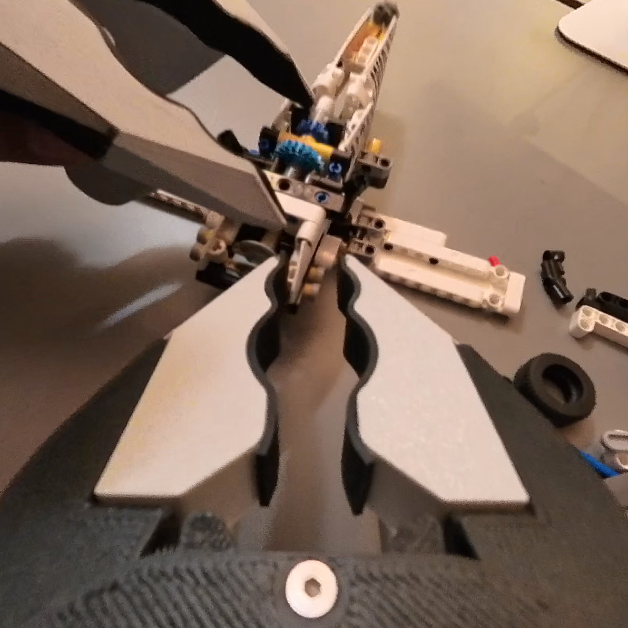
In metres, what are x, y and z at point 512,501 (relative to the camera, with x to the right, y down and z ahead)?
(0.030, 0.028, 0.065)

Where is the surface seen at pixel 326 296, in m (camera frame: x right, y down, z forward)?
(0.007, -0.010, 0.208)

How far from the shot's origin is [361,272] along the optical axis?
0.391 feet

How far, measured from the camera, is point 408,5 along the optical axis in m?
0.36

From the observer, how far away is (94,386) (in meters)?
0.18

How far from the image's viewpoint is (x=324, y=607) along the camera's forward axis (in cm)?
5.3

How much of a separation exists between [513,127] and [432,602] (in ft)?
1.03

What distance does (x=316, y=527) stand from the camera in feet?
0.52

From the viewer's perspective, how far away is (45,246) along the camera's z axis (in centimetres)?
20.7

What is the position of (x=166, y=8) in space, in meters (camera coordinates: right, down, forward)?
(-0.052, -0.109, 0.146)

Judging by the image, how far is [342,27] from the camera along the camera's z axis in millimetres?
334

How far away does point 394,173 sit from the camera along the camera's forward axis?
10.04 inches

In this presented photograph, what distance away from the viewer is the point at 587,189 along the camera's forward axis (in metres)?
0.26
